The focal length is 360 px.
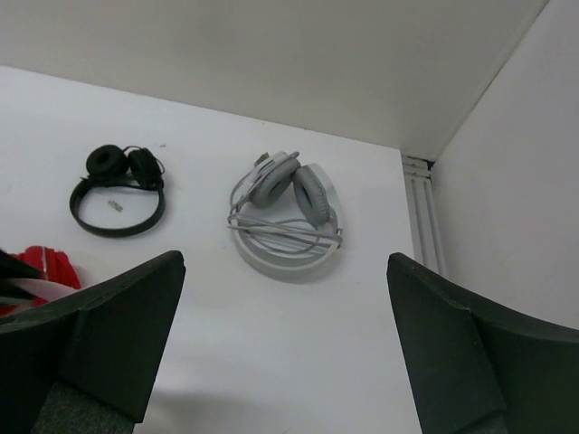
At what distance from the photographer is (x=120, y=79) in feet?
2.512

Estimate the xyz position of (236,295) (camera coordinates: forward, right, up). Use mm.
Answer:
(562, -96, -128)

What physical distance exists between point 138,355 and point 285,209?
22.65 inches

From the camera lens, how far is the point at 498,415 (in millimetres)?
70

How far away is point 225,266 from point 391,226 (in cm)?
33.5

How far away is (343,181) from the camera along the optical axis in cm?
75.7

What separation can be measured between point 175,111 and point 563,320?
2.577ft

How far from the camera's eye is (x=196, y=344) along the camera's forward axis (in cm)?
50.6

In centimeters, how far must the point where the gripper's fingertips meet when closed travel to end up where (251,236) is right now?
47.2

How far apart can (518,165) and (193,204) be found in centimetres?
56.3

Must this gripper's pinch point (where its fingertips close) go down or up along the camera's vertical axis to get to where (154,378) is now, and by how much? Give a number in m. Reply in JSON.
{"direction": "down", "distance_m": 0.038}

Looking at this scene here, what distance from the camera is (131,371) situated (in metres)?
0.104

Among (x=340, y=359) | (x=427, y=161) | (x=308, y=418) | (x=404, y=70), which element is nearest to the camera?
(x=308, y=418)

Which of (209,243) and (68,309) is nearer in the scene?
(68,309)

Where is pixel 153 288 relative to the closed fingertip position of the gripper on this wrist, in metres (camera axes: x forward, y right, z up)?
(-0.030, -0.043, -0.006)

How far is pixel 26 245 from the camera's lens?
0.543 m

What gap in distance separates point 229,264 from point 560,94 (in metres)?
0.572

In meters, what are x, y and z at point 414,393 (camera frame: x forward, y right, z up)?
(0.115, 0.038, -0.059)

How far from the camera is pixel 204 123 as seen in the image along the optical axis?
77.9 centimetres

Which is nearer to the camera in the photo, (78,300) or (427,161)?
(78,300)

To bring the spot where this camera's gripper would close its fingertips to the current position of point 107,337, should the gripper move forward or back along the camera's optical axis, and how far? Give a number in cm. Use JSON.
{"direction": "back", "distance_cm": 5.8}

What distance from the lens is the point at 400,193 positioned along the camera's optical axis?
771 mm

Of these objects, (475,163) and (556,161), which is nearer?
(556,161)

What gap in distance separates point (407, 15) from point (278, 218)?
0.424m

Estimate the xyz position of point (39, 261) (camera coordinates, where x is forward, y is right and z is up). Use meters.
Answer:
(0.456, -0.335, -0.062)

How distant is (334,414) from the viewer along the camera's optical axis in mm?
488

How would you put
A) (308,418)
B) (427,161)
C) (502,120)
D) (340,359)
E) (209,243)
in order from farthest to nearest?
(427,161) > (502,120) > (209,243) > (340,359) > (308,418)
